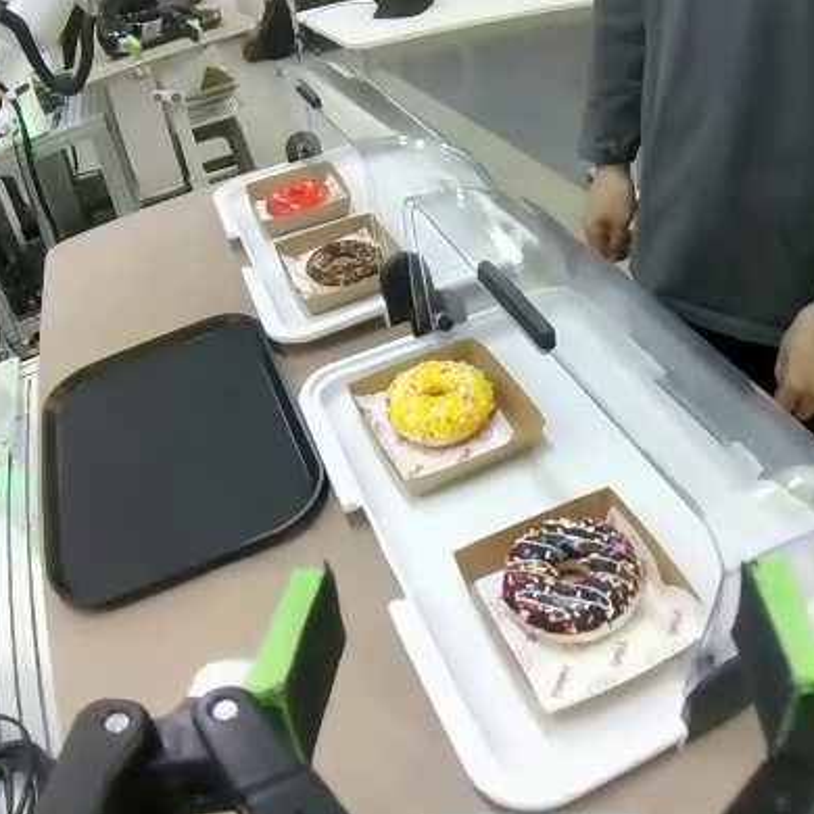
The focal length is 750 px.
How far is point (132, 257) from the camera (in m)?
0.966
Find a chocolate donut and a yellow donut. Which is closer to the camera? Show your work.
Chocolate donut: pixel (575, 579), depth ≈ 48.5 cm
Yellow donut: pixel (439, 401), depth ≈ 62.4 cm
Depths: 48.5 < 62.4
Closer to the camera: chocolate donut
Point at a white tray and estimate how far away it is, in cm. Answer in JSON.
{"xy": [529, 758], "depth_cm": 39.9}
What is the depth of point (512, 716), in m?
0.427
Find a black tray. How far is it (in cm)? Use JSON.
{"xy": [180, 456], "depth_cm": 65.1}
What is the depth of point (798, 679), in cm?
9.6
